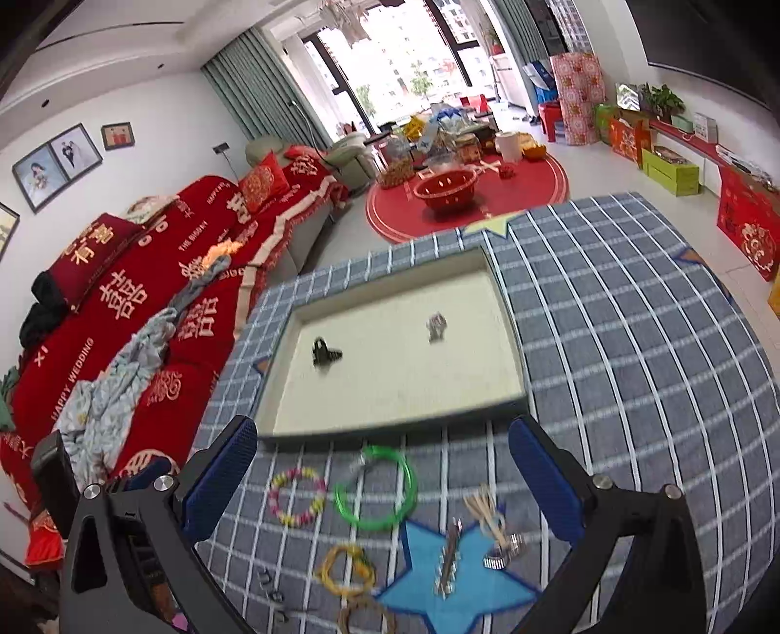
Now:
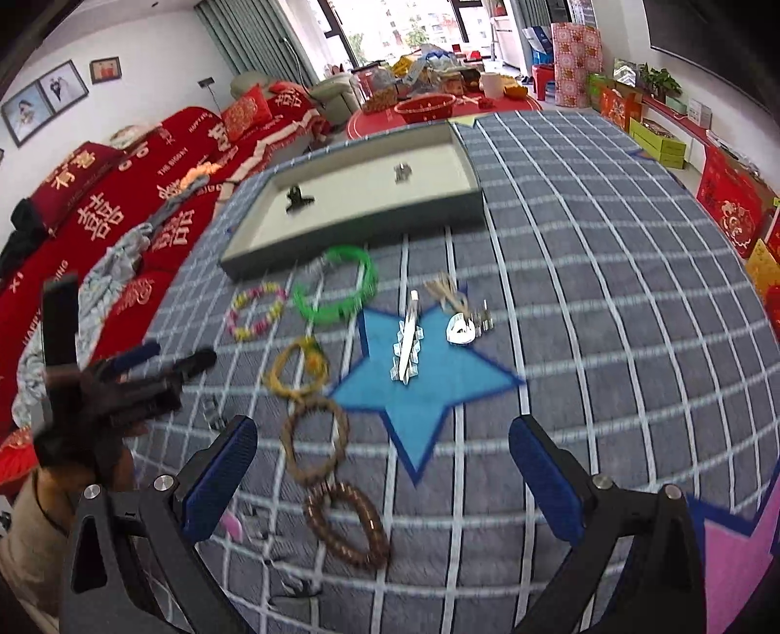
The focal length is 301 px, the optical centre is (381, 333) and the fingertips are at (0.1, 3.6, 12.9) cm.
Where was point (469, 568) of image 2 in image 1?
out of view
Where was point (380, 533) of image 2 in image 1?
out of view
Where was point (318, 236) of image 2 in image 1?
[353, 433]
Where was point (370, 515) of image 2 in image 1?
out of view
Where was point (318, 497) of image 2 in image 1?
out of view
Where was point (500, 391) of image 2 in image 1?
[523, 604]
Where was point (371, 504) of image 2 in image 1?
out of view
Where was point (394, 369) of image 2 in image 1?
[435, 585]
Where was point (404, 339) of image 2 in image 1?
[445, 562]
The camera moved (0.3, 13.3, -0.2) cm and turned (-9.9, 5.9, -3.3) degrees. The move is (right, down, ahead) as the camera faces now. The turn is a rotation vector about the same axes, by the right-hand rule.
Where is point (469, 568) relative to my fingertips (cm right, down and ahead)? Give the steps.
Match in image 1: out of view, so can't triangulate
Estimated depth ≈ 11.6 cm
Right of the camera ≈ 4.6 cm
Down from the camera ≈ 12.2 cm
Offset = (right, down, depth) - fingertips = (4.6, 12.2, 11.6) - (0.1, 3.6, 12.9) = (4.5, 8.6, -1.3) cm
Between the fingers? no
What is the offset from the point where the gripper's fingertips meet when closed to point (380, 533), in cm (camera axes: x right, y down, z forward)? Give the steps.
Match in image 1: out of view, so can't triangulate
Estimated depth ≈ 13.0 cm
Right of the camera ≈ 0.0 cm
Down from the camera ≈ 10.3 cm
Offset = (right, down, depth) - fingertips = (0.0, 10.3, 13.0) - (0.1, 3.6, 12.9) = (-0.1, 6.7, 0.1) cm
Between the fingers? no
